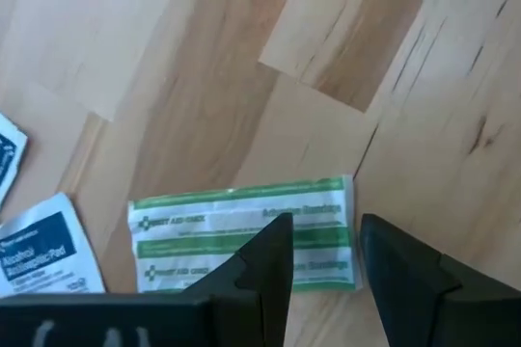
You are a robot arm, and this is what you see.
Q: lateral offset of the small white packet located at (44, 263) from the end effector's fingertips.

left 0.119 metres

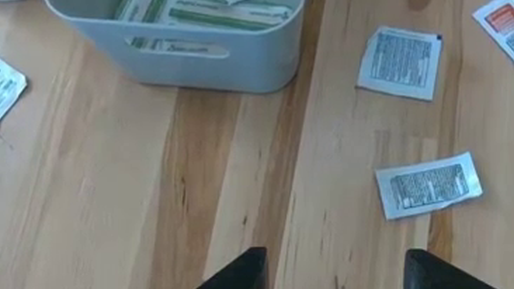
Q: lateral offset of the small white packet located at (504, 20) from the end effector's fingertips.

right 0.130 metres

